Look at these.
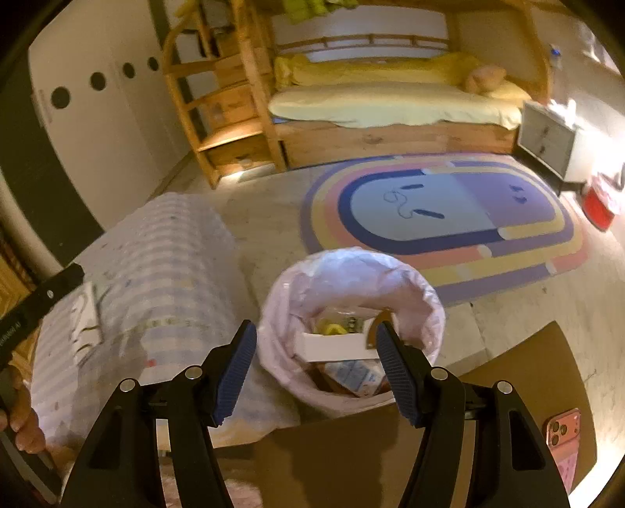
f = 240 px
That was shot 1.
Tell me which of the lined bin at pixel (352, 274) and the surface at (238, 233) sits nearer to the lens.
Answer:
The lined bin at pixel (352, 274).
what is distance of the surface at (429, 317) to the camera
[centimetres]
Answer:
31.3 cm.
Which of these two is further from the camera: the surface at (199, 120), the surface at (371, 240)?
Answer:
The surface at (199, 120).
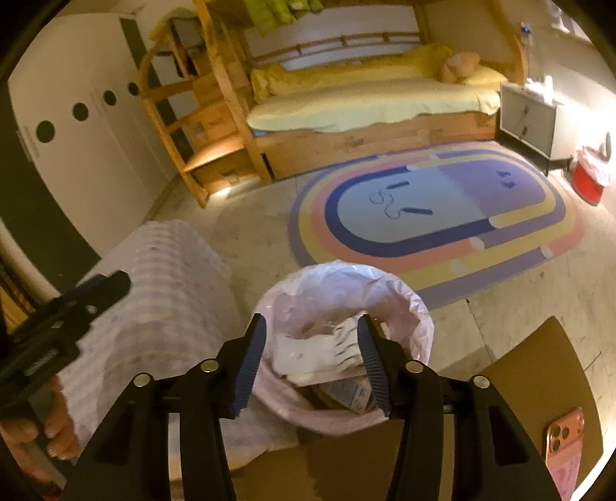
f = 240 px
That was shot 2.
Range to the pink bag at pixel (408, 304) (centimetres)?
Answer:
32.2 cm.
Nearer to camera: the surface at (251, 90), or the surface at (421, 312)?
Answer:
The surface at (421, 312).
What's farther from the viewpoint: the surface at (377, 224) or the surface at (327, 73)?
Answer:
The surface at (327, 73).
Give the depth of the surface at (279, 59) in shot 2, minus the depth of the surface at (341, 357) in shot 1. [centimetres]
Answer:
133.7 cm.
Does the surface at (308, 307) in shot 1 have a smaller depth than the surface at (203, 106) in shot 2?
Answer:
Yes.
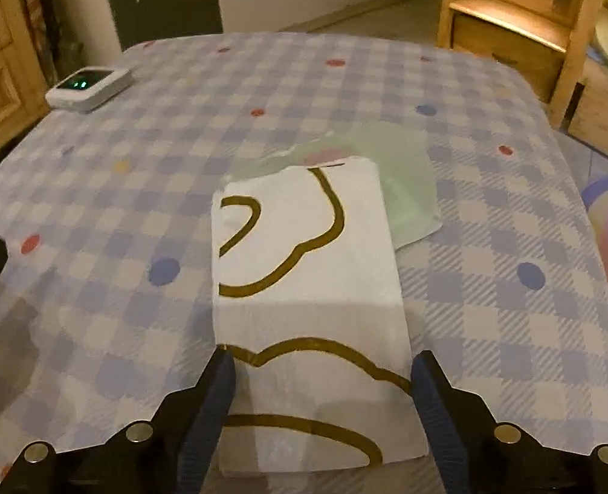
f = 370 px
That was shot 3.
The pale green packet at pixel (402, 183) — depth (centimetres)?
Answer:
18.5 cm.
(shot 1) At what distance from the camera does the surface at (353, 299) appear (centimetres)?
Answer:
49.1 cm.
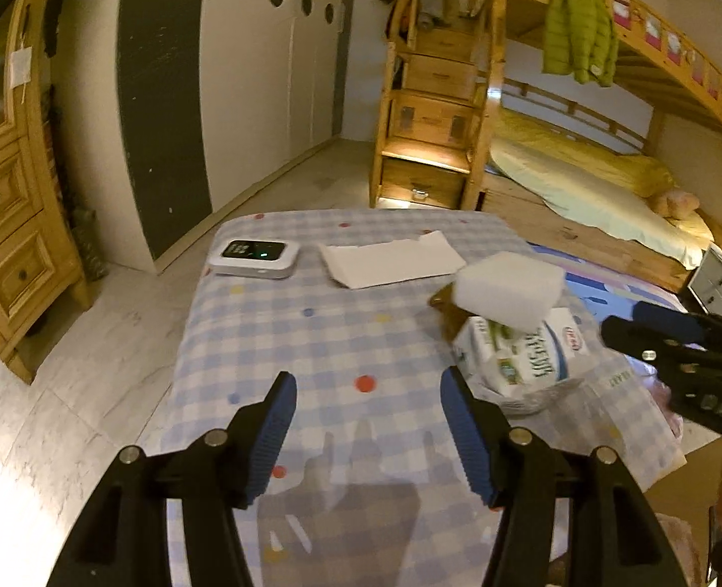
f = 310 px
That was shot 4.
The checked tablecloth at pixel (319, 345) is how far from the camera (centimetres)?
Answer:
25.4 cm.
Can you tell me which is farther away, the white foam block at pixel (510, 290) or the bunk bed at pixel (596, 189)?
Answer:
The bunk bed.
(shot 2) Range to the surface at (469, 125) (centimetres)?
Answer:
102.1 cm.
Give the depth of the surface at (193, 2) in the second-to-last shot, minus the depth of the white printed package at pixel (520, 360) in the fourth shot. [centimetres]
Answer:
76.4 cm.
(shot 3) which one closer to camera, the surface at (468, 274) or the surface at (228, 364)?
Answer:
The surface at (228, 364).
